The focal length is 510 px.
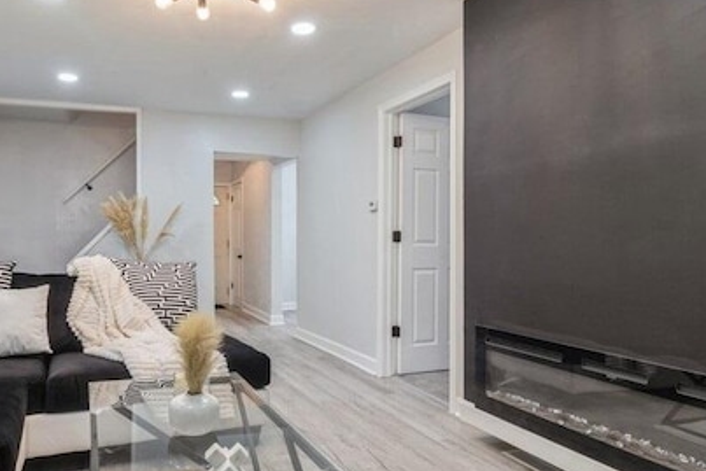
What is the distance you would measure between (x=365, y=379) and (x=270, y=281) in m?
2.77

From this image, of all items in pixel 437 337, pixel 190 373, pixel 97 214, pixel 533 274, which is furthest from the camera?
pixel 97 214

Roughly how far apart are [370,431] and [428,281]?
1646mm

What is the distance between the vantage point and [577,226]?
93.5 inches

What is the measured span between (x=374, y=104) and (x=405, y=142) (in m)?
0.43

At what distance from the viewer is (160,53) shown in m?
3.48

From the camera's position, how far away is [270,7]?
2.40m

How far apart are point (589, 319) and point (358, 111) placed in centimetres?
279

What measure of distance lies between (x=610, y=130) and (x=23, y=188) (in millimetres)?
5669

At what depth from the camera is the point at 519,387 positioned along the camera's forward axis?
2645 millimetres

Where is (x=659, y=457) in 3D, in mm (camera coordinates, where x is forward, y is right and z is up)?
(2054, 1090, -810)

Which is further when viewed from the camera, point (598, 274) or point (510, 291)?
point (510, 291)

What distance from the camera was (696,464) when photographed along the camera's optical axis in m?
1.95

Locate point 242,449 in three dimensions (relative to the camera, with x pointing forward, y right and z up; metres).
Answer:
(1.64, -0.37, -0.71)

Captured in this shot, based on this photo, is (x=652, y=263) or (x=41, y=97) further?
(x=41, y=97)

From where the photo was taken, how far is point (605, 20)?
2265 millimetres

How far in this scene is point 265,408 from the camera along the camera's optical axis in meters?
1.91

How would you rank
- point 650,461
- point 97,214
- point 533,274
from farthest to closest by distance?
point 97,214 → point 533,274 → point 650,461

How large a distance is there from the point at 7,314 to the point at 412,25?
285cm

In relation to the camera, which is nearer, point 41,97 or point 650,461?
point 650,461

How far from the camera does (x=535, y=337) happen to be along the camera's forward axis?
2.54 metres

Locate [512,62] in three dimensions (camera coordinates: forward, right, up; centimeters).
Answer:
(274, 78, 88)

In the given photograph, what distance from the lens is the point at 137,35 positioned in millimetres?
3152
